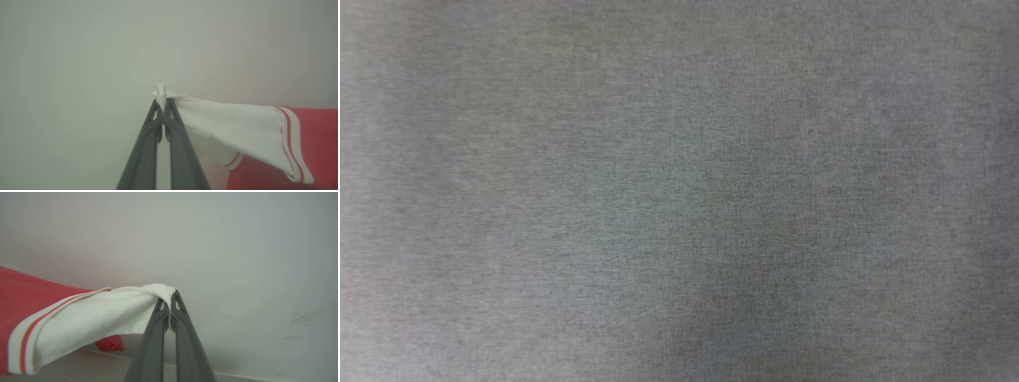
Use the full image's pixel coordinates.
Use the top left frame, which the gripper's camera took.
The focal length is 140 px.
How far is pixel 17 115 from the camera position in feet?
0.856

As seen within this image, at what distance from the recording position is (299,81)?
0.292 meters

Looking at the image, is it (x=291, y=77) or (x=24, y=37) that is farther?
(x=291, y=77)

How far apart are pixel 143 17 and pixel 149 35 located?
0.033 m

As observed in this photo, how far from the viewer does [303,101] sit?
30.5 cm

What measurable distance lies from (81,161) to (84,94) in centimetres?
15.3

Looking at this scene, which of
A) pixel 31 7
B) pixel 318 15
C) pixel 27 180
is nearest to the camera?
pixel 31 7

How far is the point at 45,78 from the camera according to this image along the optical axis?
249mm

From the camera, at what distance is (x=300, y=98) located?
302 millimetres

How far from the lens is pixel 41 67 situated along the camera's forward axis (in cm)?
24.4

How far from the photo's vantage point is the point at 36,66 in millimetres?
243

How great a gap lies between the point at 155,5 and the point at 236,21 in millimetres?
155

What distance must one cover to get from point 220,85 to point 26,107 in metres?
0.389

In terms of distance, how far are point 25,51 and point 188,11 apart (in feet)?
0.999

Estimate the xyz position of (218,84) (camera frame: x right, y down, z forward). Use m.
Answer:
(0.101, -0.022, 0.280)

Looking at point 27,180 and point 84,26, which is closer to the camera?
point 84,26

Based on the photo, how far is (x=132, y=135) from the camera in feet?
0.959

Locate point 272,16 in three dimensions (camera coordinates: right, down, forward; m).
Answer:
(0.202, -0.153, 0.257)

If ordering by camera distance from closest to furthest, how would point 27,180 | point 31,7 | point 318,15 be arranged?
1. point 31,7
2. point 318,15
3. point 27,180

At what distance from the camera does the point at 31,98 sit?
0.837 ft

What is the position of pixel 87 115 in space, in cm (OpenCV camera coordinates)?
(-16.2, 4.1, 27.4)

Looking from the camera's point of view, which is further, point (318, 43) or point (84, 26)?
point (318, 43)

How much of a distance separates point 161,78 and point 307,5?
0.332 meters
